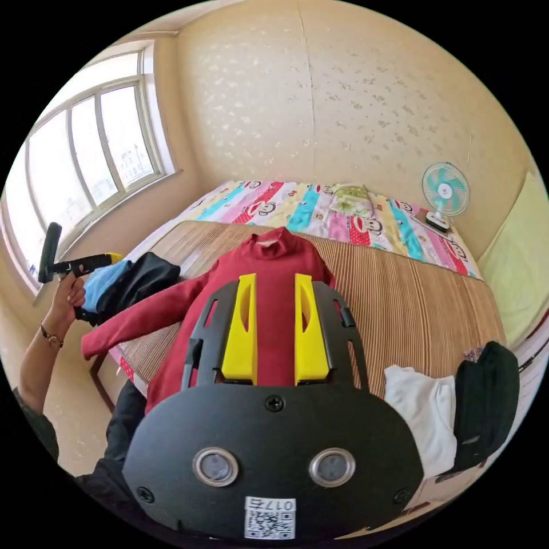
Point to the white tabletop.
I can't find the white tabletop in this picture.
depth of pixel column 183, row 171
1.314 m
How far does pixel column 337, row 162 lie from the point of view of this shot?
0.971 m
depth from camera for the patterned bedsheet seen at column 297, row 209
0.901 m
